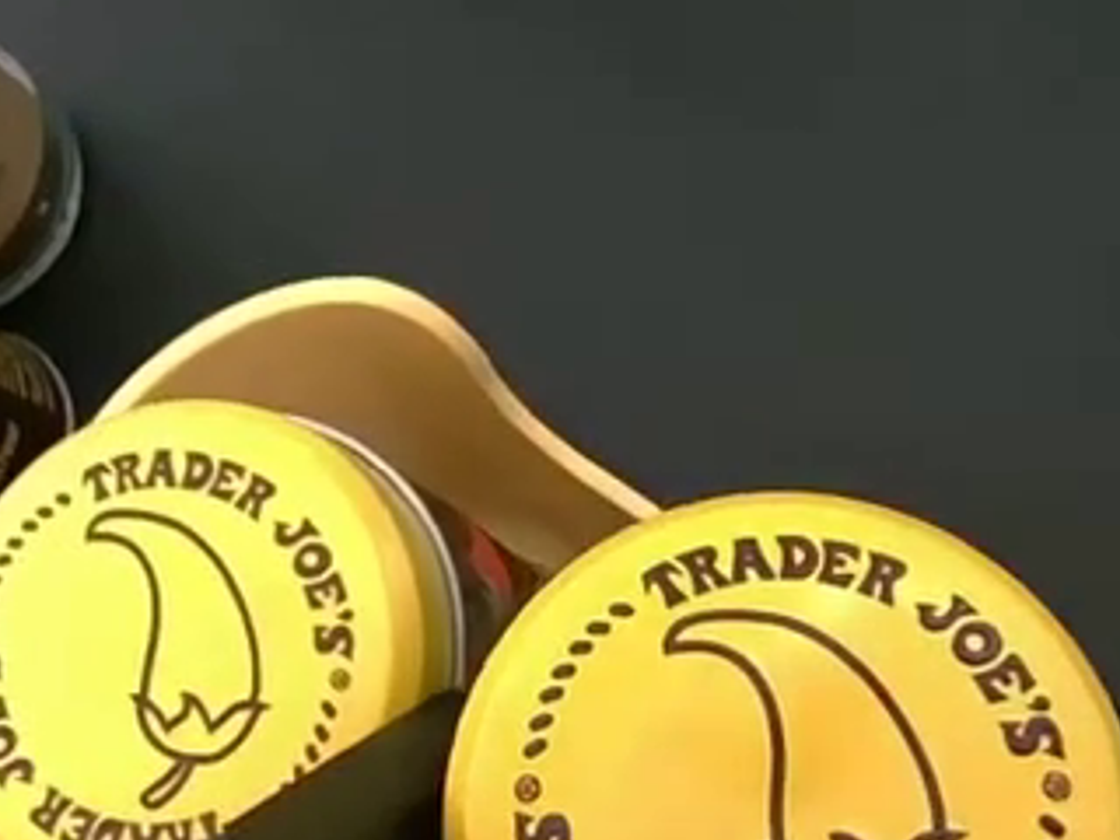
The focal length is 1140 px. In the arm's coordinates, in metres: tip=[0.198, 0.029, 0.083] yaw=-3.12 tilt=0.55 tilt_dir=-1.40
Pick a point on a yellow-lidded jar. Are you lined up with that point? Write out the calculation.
Yellow-lidded jar: at (789, 827)
Where the gripper would land: (744, 748)
Offset right in the image: about 0.003 m
Offset up in the image: about -0.006 m
Image right, in the arm's axes = (cos(yaw), sin(yaw)) = (cos(-3.12), sin(-3.12)) = (-1.000, -0.022)
Image up, in the arm's axes = (-sin(yaw), cos(yaw)) = (0.022, -1.000)
Move = offset right * image right + offset up * image up = 0.003 * (-1.000, -0.022) + (-0.006) * (0.022, -1.000) = (-0.003, 0.006) m
Goal = tip + move = (0.198, 0.029) + (-0.003, 0.006) = (0.195, 0.035) m
Distance to move = sqrt((-0.003)^2 + 0.006^2) = 0.007 m
Lined up (within 0.02 m)? 0.007 < 0.02, so yes
